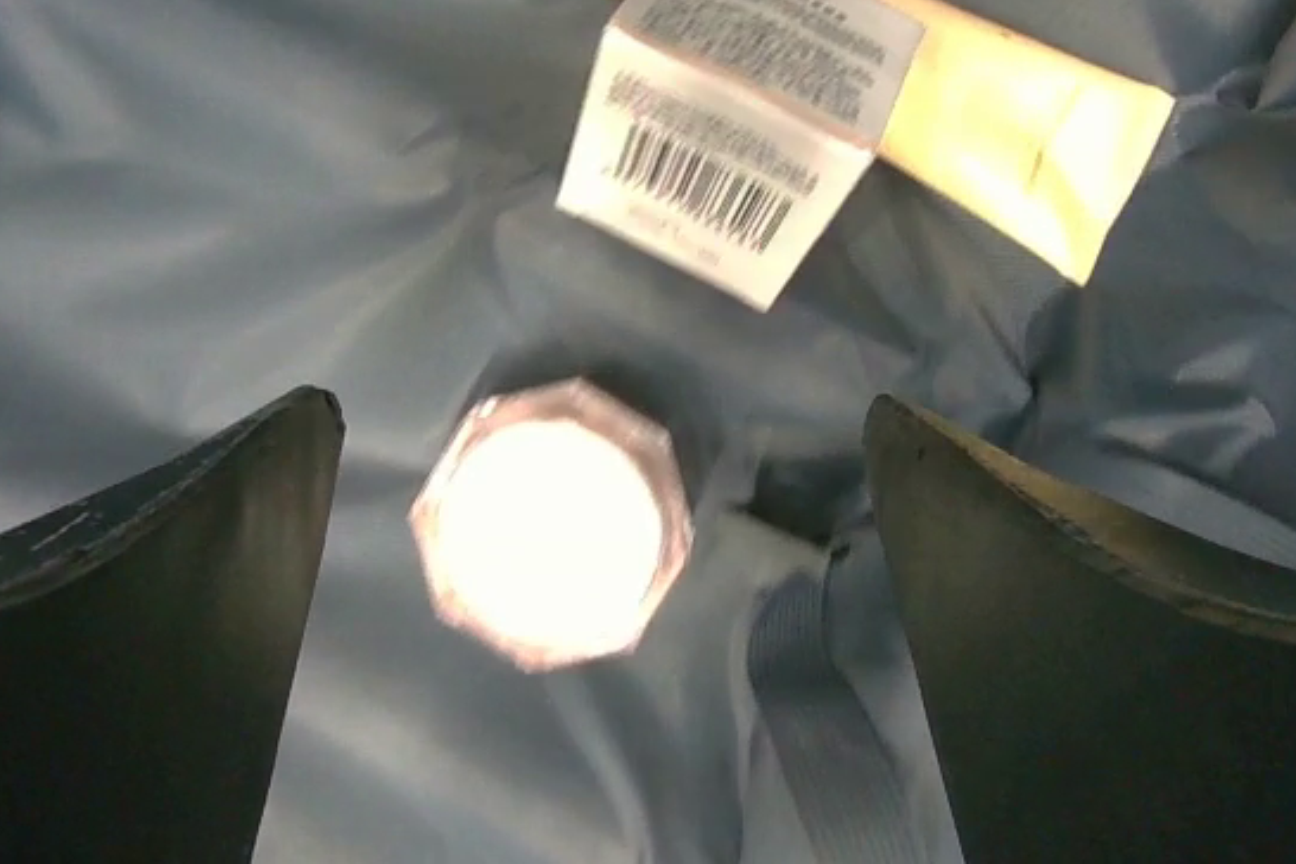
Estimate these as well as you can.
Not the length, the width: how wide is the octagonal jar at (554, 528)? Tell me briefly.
I'd estimate 0.063 m.
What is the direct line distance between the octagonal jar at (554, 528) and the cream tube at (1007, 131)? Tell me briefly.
They're about 0.145 m apart.
